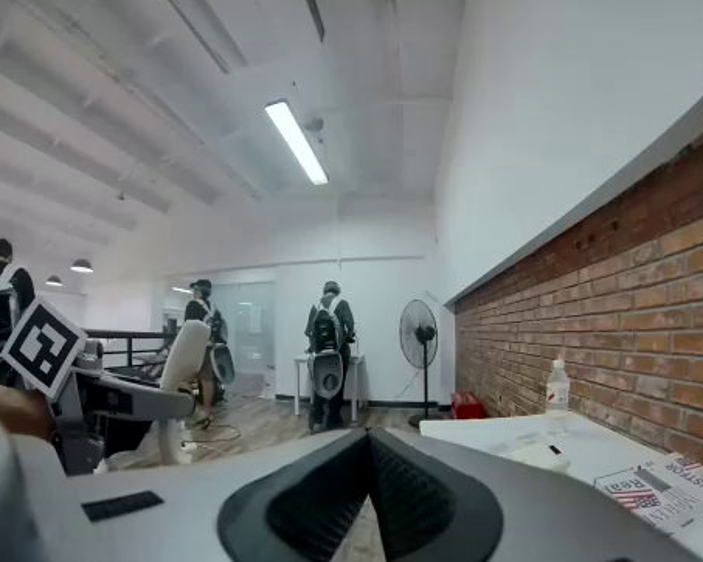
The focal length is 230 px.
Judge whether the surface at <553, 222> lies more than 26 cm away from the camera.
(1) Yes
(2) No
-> 1
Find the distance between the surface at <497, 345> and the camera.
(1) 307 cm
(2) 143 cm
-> 2
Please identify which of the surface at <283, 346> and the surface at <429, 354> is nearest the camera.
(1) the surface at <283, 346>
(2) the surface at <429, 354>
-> 2
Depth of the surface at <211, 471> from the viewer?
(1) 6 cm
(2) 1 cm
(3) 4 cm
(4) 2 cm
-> 1
